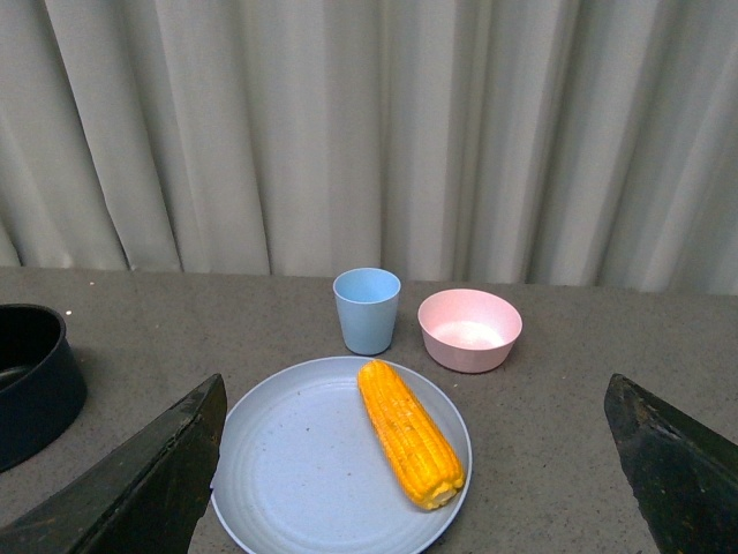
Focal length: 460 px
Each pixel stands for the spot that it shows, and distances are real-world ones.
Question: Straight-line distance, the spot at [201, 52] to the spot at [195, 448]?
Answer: Roughly 570 millimetres.

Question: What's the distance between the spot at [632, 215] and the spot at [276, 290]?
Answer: Roughly 529 millimetres.

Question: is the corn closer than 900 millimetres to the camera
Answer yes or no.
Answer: Yes.

